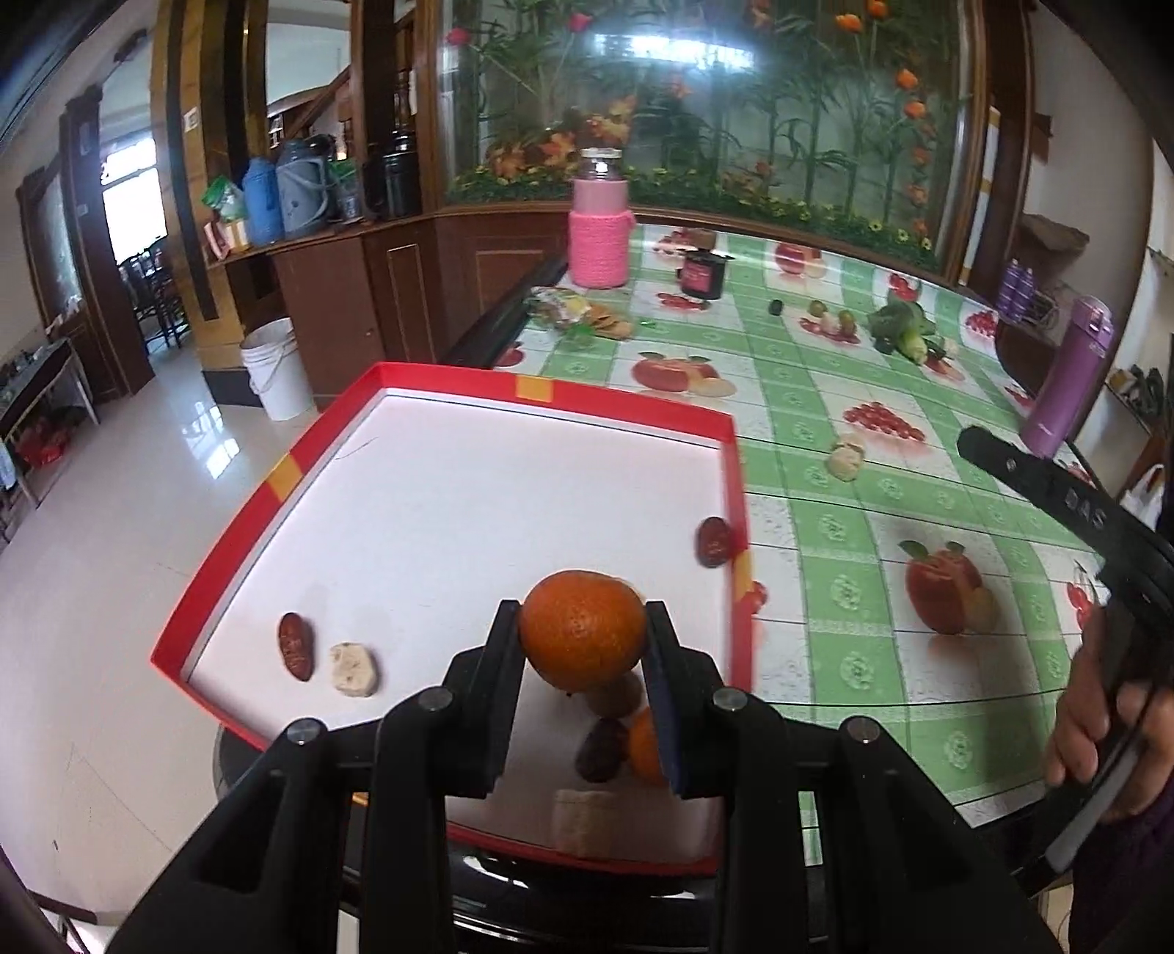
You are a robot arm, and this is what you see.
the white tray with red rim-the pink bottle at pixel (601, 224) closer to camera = The white tray with red rim
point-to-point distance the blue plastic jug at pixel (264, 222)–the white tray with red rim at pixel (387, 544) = 1.657 metres
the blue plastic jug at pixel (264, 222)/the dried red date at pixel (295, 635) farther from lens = The blue plastic jug
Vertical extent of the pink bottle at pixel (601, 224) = 0.174 metres
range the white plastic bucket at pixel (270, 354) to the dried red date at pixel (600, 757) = 1.899 metres
